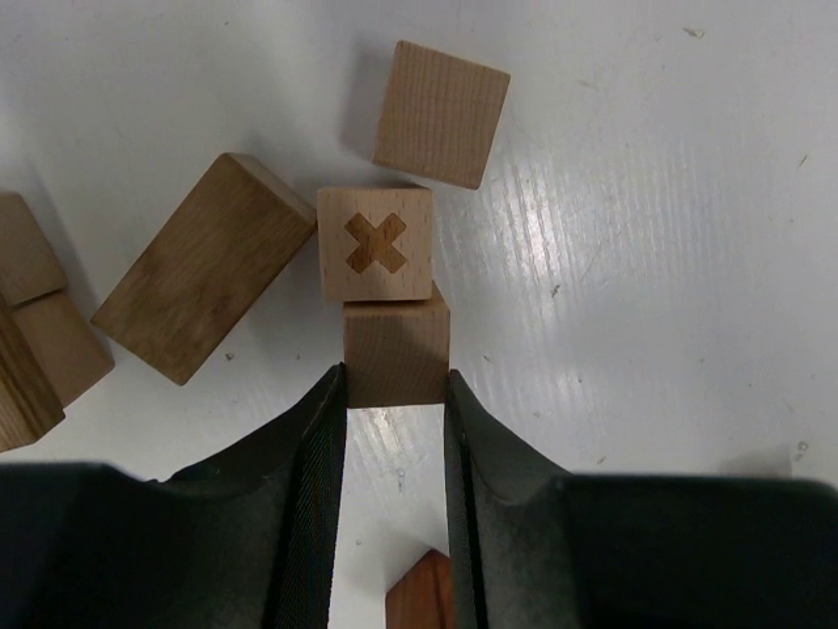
- the plain light-tan cube width (real): 2.9 centimeters.
- the reddish-brown block @ (422, 596) distance to camera: 18.7 centimeters.
- true distance the longer block @ (203, 266) to the plain light-tan cube @ (396, 351): 5.5 centimeters.
